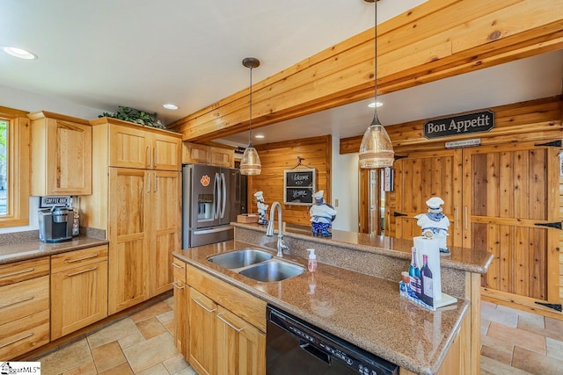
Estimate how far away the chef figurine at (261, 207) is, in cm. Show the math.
Opposite edges: (259, 191), (264, 224)
Real span ≈ 34.4 cm
Span in the image = √((264 - 259)² + (224 - 191)²) = 33 px
Focal length ≈ 250 px
Distance from the camera = focal length · real span / span in the image = 250 · 34.4 / 33 = 260.6 cm
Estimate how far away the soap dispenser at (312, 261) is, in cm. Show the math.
Opposite edges: (311, 248), (312, 272)
Real span ≈ 16.1 cm
Span in the image = √((312 - 311)² + (272 - 248)²) = 24 px
Distance from the camera = focal length · real span / span in the image = 250 · 16.1 / 24 = 167.7 cm
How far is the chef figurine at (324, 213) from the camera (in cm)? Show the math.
Opposite edges: (323, 190), (313, 235)
Real span ≈ 36.2 cm
Span in the image = √((323 - 313)² + (235 - 190)²) = 46 px
Distance from the camera = focal length · real span / span in the image = 250 · 36.2 / 46 = 196.7 cm
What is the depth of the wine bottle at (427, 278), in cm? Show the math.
Opposite edges: (425, 254), (428, 305)
Real span ≈ 23.8 cm
Span in the image = √((428 - 425)² + (305 - 254)²) = 51 px
Distance from the camera = focal length · real span / span in the image = 250 · 23.8 / 51 = 116.7 cm
